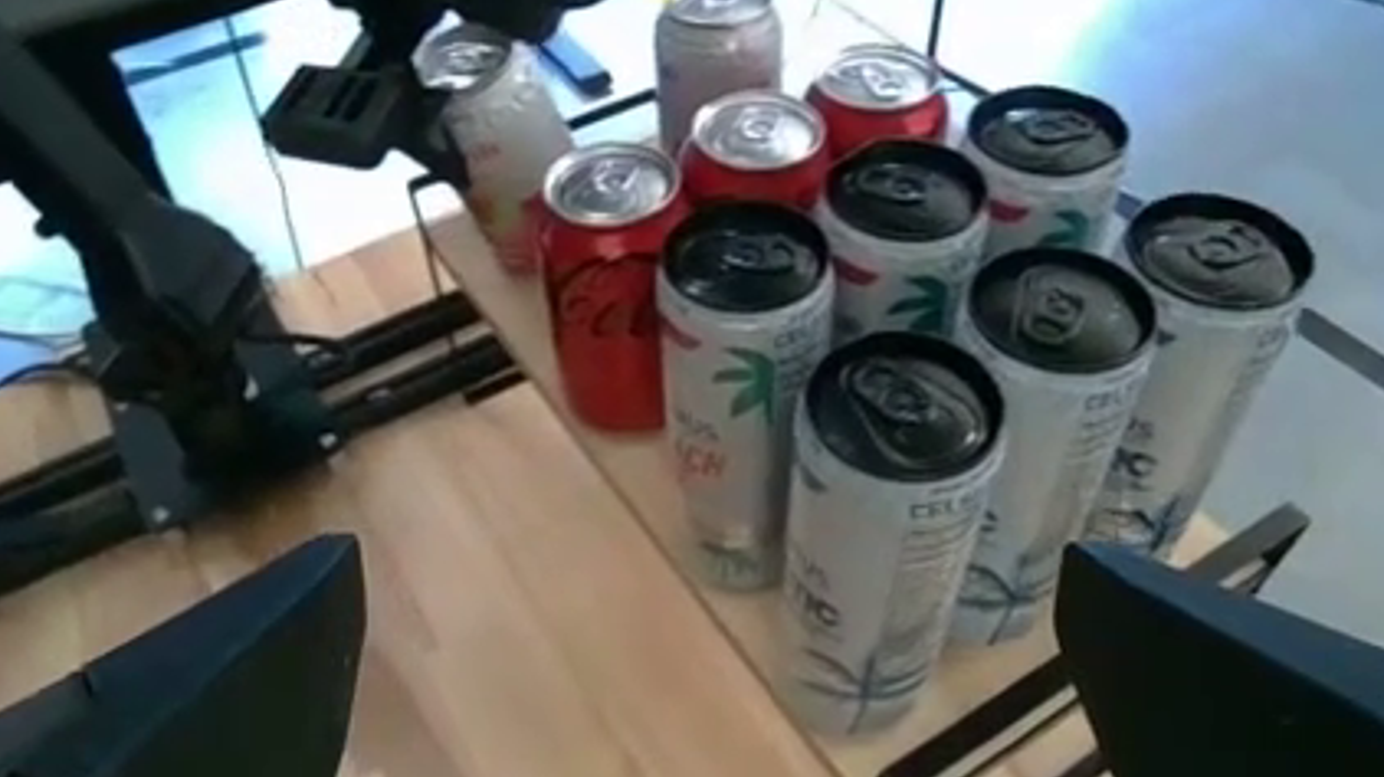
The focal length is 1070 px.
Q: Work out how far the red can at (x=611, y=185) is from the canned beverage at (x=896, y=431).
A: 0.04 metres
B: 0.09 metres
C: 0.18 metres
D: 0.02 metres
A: C
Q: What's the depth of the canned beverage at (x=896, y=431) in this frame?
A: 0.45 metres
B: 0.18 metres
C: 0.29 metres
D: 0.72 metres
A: C
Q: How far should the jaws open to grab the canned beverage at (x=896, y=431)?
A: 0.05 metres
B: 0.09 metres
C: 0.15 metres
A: A
